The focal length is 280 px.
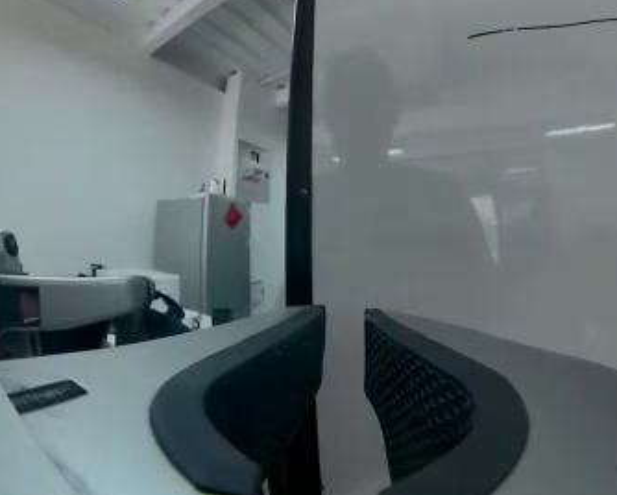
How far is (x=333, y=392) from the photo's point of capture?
0.18 meters

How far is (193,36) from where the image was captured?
6.886 feet

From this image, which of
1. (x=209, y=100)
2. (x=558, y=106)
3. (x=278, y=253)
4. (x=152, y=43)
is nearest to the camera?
(x=558, y=106)

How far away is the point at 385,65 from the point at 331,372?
0.677 feet

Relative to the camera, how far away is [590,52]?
0.09 m

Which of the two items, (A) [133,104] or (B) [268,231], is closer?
(A) [133,104]

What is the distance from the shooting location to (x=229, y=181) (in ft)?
9.01

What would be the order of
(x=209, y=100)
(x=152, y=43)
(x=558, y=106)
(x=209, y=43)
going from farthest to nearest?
1. (x=209, y=100)
2. (x=209, y=43)
3. (x=152, y=43)
4. (x=558, y=106)

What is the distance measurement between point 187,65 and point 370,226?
3.17 meters

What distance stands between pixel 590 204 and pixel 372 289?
0.13m

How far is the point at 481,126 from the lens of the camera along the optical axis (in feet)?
0.43

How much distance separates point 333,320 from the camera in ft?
0.59

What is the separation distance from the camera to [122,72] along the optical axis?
1936mm

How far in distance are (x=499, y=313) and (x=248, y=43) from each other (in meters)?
2.98

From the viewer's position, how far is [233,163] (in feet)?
8.97

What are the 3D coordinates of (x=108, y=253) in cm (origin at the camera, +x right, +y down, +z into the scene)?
(-157.7, 12.7, 207.2)

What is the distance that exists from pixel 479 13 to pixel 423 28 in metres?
0.04

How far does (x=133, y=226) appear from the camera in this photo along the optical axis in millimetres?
2221

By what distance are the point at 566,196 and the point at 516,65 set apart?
0.279 ft

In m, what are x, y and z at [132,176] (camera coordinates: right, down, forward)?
(-1.502, -0.517, 2.163)

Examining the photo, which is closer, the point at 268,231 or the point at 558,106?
the point at 558,106

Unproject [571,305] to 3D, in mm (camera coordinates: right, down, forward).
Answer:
(134, 41, 114)

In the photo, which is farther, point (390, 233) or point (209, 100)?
point (209, 100)
